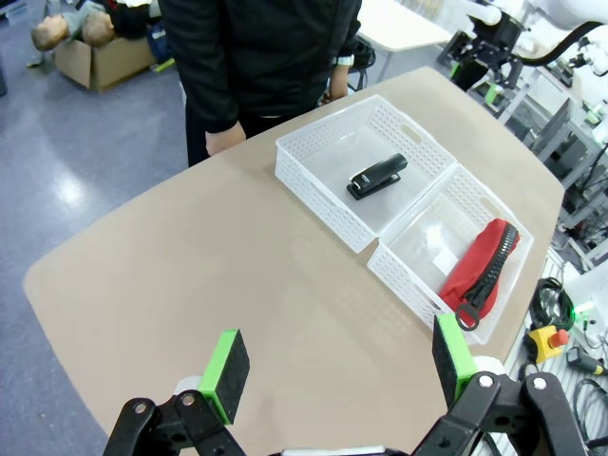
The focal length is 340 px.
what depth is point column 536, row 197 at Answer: 0.773 m.
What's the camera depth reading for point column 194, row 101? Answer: 0.564 m.
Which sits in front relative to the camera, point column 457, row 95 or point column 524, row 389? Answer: Point column 524, row 389.
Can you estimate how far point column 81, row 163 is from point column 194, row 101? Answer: 1.395 m.
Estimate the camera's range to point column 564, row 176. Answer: 2.362 m.
